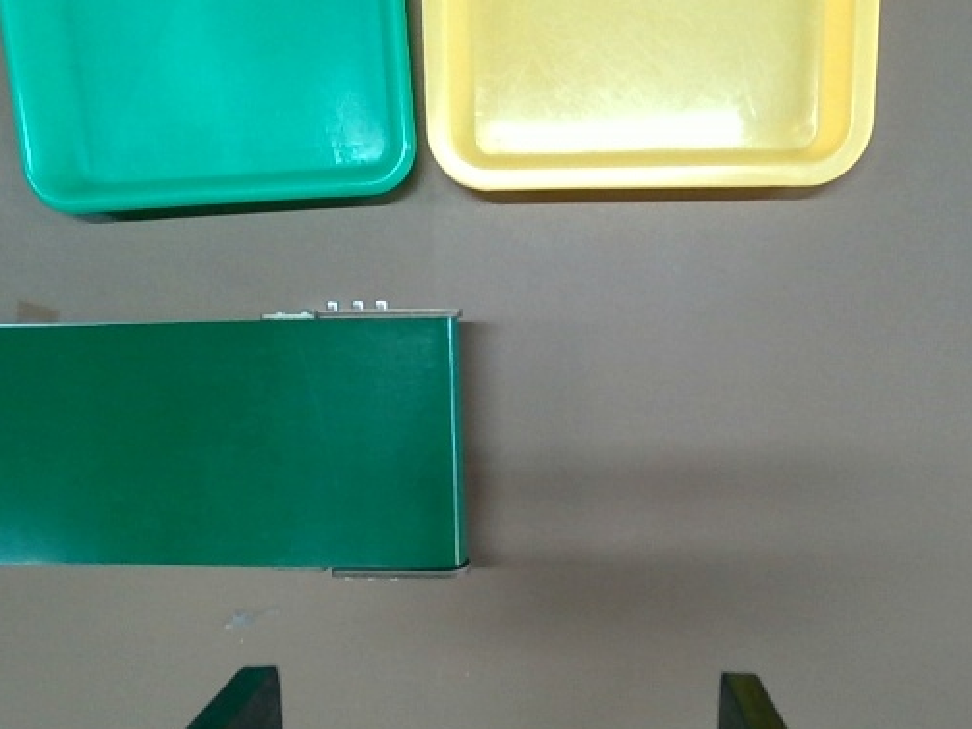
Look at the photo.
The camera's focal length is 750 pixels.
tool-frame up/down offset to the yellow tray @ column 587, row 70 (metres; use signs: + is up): +0.241
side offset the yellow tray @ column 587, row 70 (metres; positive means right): +0.033
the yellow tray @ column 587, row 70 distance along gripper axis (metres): 0.329
